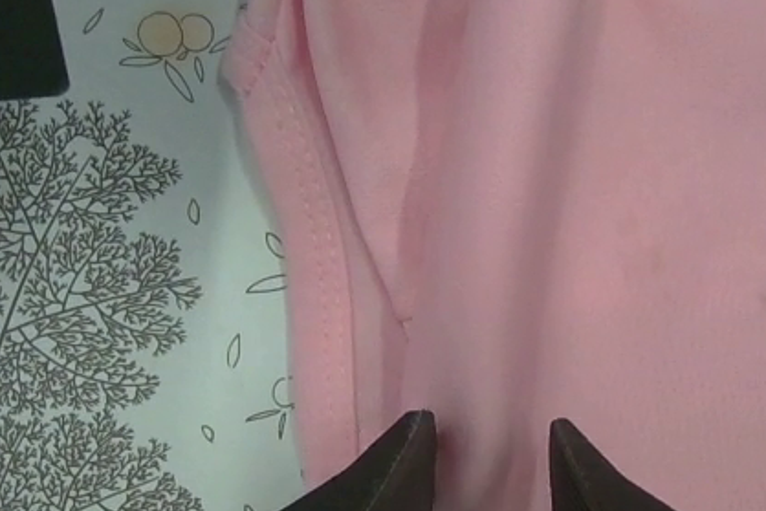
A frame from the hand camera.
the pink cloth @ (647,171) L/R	right
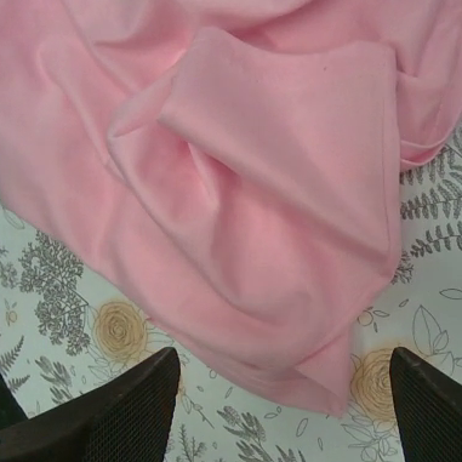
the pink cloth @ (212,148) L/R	left
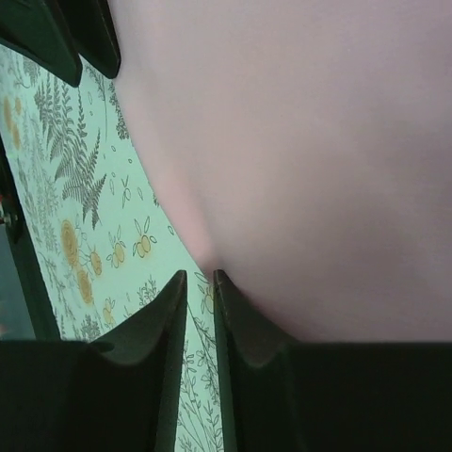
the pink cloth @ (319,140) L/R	right
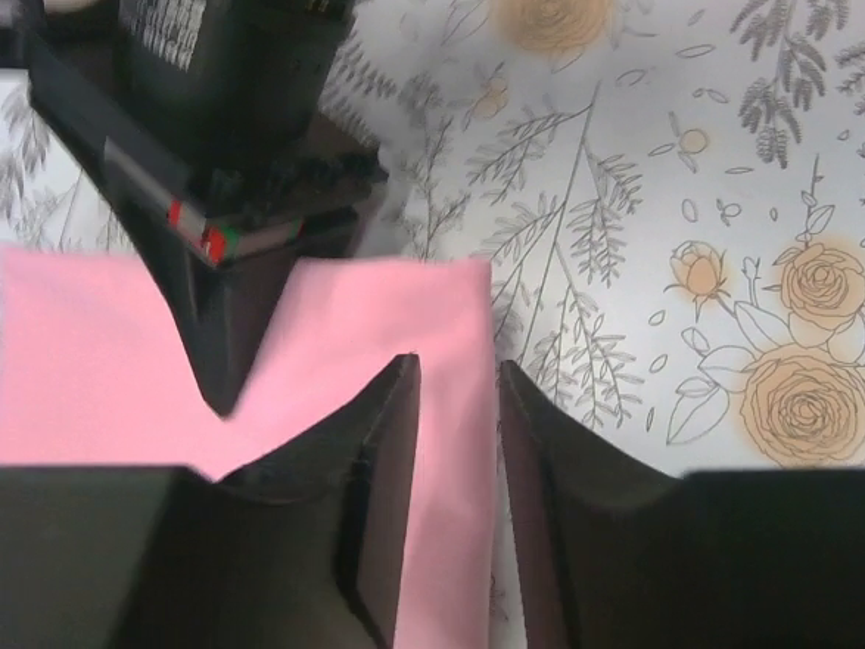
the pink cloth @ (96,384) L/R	left
